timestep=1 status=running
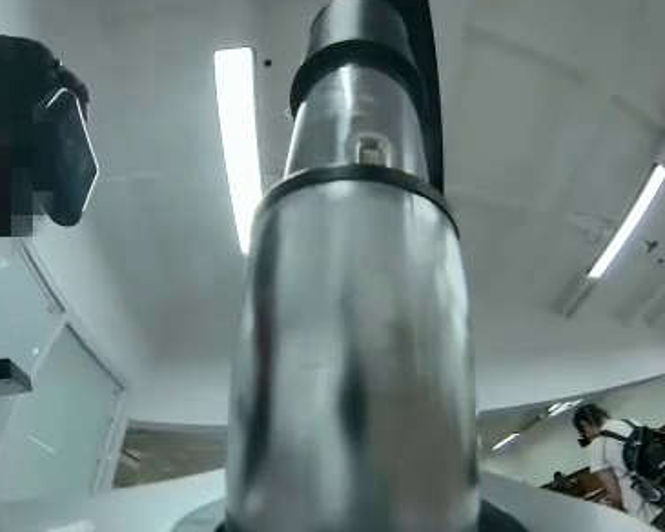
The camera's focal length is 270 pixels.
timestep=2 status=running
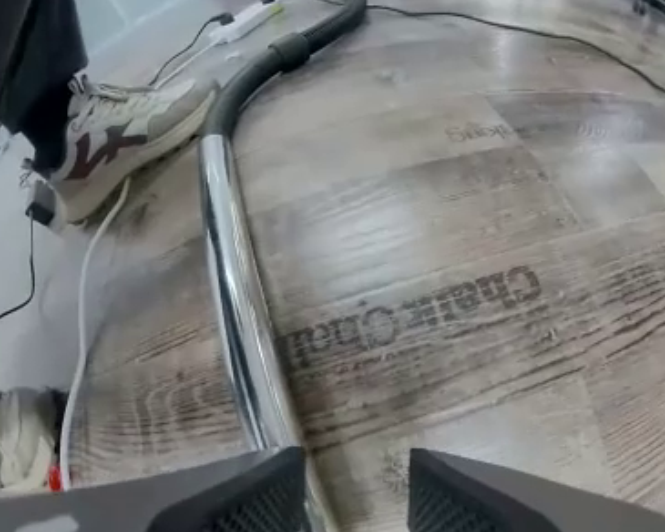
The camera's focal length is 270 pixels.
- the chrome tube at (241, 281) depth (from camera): 20 centimetres
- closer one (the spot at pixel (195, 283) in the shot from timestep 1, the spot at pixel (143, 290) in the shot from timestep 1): the spot at pixel (143, 290) in the shot from timestep 1
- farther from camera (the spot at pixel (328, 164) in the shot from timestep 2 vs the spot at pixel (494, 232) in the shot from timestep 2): the spot at pixel (328, 164) in the shot from timestep 2
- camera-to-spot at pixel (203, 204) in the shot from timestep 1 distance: 230 centimetres
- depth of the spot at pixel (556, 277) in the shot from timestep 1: 312 centimetres
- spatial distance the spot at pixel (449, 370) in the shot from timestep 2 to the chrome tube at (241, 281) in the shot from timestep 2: 16 centimetres
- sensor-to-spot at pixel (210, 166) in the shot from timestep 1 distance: 211 centimetres
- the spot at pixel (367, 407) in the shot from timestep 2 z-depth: 16 centimetres
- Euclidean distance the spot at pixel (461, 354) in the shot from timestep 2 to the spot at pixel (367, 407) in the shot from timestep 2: 7 centimetres
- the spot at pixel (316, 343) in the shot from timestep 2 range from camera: 18 centimetres
